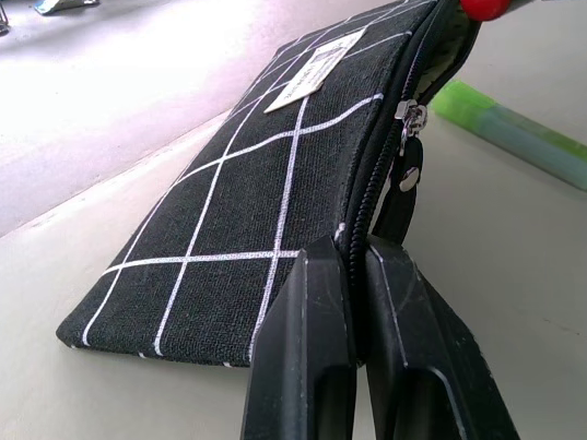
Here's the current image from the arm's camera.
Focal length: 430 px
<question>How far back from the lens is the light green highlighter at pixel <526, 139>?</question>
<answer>25.3 centimeters.</answer>
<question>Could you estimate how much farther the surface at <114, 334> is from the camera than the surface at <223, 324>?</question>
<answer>2.8 centimeters.</answer>
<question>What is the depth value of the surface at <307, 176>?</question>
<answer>13.4 centimeters.</answer>
